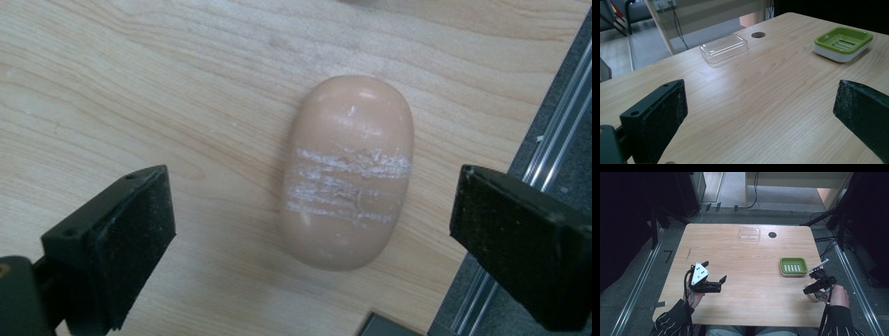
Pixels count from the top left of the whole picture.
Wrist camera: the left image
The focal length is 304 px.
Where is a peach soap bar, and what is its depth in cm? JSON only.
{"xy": [349, 171], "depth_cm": 12.8}
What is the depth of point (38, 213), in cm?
14.7
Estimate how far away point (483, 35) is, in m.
0.15
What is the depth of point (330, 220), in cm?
13.1
